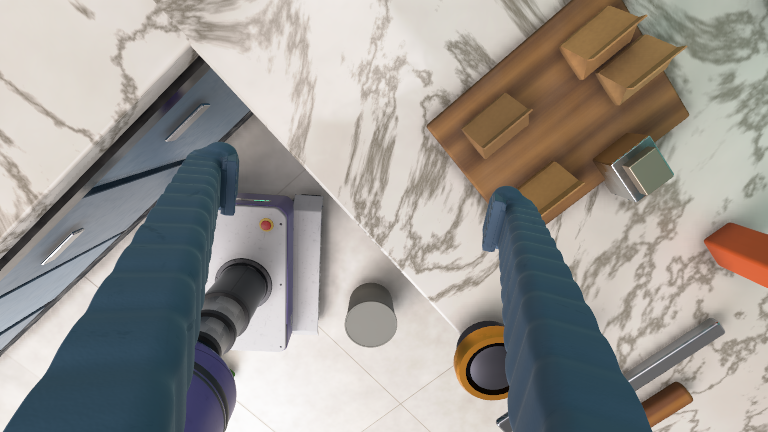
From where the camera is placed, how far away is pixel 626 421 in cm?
8.0

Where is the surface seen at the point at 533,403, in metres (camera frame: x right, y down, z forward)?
(0.035, 0.044, 0.090)

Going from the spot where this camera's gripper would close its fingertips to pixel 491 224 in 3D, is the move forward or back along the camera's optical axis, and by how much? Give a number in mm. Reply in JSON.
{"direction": "back", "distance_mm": 33}

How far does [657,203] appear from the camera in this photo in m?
0.58

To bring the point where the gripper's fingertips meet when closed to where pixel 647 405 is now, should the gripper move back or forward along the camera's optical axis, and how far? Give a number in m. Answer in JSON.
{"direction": "forward", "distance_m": 0.376}

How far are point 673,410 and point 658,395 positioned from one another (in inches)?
1.25

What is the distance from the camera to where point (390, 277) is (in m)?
1.63

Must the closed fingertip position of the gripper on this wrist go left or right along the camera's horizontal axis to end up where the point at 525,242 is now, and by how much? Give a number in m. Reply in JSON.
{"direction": "right", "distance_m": 0.084}

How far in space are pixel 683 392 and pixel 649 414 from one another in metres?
0.07

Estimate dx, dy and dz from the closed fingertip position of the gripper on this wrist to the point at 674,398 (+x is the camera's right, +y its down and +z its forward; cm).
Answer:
(51.6, 33.2, 36.1)

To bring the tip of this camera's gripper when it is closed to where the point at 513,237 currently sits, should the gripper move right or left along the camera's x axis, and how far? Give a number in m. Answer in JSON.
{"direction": "right", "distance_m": 0.083}

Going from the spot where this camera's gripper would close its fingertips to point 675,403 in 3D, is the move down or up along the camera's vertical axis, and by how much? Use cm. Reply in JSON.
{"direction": "down", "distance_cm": 34.2}

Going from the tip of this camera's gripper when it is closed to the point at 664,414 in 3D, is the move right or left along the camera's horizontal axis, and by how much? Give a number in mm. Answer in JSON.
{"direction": "right", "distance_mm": 505}

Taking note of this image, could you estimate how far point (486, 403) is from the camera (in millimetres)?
1832

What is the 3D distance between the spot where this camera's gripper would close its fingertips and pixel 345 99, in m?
0.27

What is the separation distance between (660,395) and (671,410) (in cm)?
2.9

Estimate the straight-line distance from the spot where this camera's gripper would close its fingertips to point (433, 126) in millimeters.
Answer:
261

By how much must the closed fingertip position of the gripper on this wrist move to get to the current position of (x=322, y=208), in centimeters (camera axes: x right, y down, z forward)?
(-23.0, -1.3, 122.7)

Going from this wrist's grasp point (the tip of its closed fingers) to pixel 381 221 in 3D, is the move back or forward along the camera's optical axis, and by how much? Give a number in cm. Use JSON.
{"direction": "forward", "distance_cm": 27.6}

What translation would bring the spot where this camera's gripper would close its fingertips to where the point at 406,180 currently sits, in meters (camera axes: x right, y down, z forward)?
(0.047, -0.035, 0.260)
